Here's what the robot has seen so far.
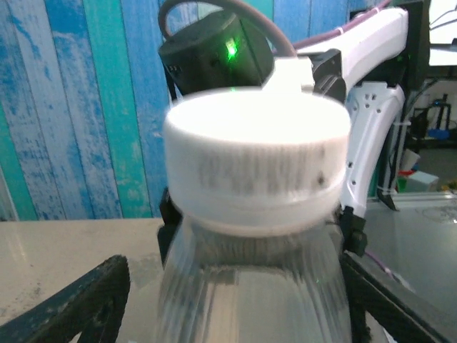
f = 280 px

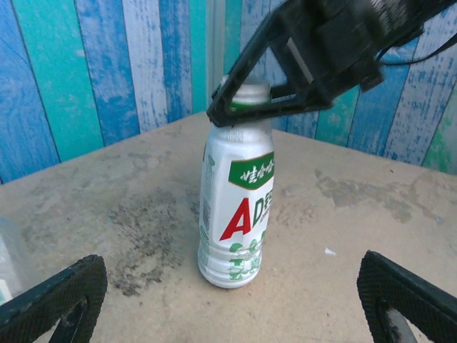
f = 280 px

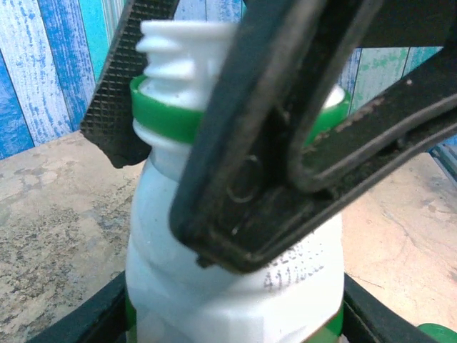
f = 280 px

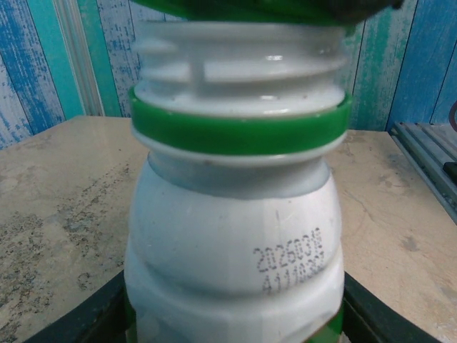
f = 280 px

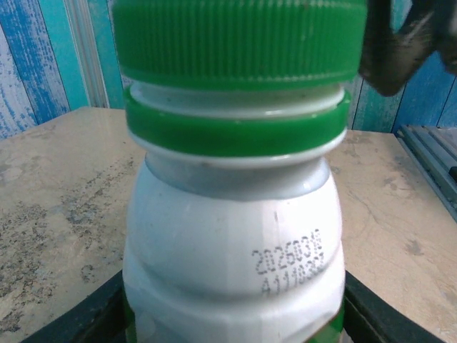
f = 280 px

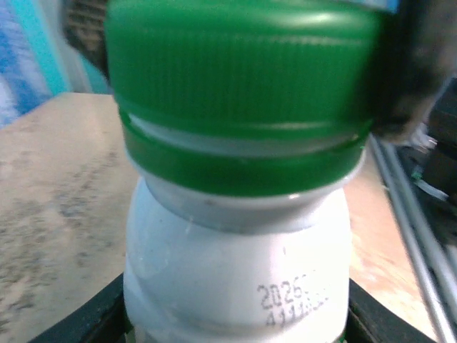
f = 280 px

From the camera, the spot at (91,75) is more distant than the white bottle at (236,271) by 27 inches.
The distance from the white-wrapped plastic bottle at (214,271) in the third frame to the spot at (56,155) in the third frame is 21 inches.
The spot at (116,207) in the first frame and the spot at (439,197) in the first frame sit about 35 inches from each other.
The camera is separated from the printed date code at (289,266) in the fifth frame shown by 2 inches.
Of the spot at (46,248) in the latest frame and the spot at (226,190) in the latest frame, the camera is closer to the spot at (226,190) in the latest frame.
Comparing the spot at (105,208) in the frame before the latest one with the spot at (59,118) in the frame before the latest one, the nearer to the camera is the spot at (105,208) in the frame before the latest one.
